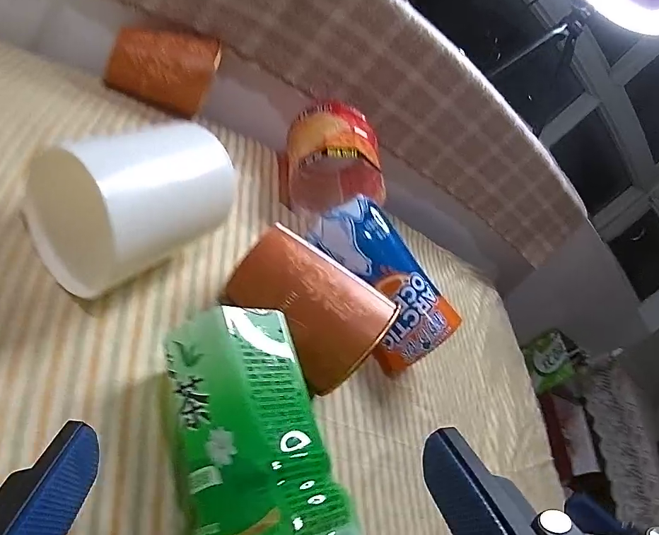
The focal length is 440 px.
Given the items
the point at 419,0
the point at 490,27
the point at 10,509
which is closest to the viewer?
the point at 10,509

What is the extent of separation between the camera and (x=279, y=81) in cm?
37.6

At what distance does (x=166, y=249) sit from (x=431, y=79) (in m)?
0.323

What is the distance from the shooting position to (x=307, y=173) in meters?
0.340

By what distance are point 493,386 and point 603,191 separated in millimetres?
1728

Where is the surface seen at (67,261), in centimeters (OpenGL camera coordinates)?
(-11.9, 0.5, -17.4)

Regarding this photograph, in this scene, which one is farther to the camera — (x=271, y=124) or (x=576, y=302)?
(x=576, y=302)

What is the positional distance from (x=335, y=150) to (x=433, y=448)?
0.861 feet

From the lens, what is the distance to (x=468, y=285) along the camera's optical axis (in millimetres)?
529

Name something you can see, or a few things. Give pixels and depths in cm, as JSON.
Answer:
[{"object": "white cup", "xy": [128, 203], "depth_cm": 15.9}, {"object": "blue-orange cup", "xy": [397, 281], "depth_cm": 30.0}, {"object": "green cup", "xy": [255, 465], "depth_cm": 13.9}, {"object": "red cup", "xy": [333, 161], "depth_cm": 32.7}, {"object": "copper cup", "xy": [315, 306], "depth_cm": 22.3}]

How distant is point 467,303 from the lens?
0.497 meters

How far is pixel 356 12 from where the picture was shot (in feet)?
1.094

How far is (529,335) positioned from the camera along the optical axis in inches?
34.39

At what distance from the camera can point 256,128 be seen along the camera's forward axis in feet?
1.332

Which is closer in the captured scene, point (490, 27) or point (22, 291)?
point (22, 291)

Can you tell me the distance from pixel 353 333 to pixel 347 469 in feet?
0.287

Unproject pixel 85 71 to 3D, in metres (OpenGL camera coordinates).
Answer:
(-0.208, 0.184, -0.318)

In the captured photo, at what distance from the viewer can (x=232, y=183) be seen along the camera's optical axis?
0.734 feet
